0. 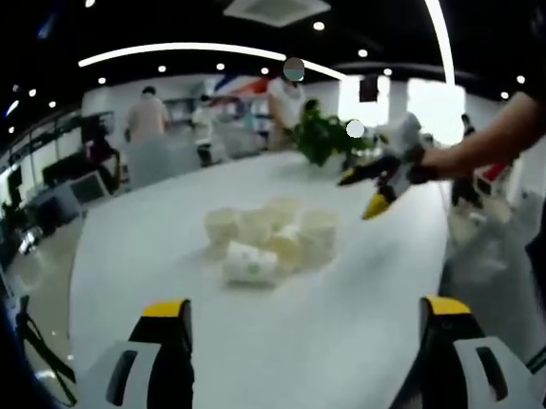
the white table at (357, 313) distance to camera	26 cm
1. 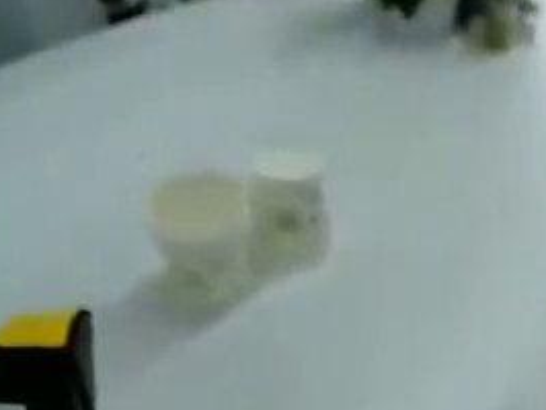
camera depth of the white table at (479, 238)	35 cm
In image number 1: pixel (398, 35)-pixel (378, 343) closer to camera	pixel (378, 343)
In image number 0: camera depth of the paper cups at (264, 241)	35 cm
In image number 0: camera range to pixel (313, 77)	550 cm
